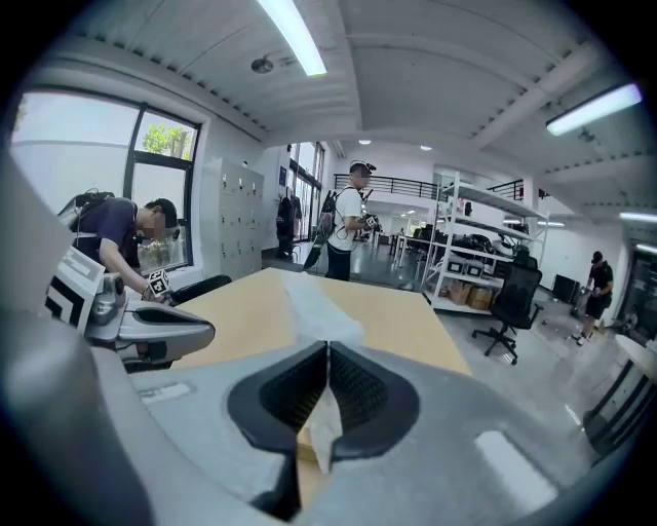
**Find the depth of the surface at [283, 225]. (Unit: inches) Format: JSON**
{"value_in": 114.1}

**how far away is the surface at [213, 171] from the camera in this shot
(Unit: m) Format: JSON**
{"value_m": 1.445}

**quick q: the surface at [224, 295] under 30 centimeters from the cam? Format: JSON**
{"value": false}

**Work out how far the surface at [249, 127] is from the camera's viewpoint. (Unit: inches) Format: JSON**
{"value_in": 74.4}

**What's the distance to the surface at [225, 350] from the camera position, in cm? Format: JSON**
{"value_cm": 32.3}

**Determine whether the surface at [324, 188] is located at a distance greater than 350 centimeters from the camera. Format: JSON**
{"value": true}

